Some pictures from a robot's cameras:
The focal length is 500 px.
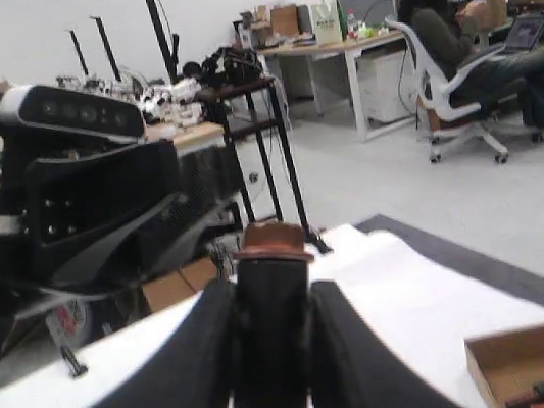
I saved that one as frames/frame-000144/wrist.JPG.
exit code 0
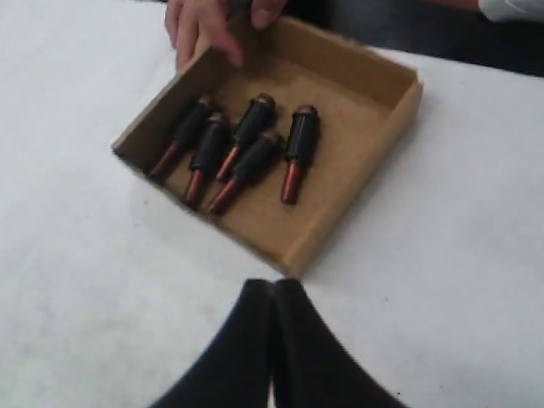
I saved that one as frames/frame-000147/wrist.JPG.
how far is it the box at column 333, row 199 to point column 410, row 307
3.2 inches
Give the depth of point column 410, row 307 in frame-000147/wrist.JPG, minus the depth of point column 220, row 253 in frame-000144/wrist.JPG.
-82.0 inches
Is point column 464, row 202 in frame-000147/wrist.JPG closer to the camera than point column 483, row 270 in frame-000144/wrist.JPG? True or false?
True
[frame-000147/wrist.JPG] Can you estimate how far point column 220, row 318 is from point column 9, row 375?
5.8 inches
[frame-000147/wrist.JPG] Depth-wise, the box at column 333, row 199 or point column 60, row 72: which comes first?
The box at column 333, row 199
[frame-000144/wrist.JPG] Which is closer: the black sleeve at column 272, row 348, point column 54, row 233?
The black sleeve at column 272, row 348
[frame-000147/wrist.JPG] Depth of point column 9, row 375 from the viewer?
13.4 inches
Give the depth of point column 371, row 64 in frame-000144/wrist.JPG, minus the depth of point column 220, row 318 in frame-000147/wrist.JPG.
144.1 inches
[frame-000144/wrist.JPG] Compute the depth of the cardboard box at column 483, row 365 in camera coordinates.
20.6 inches
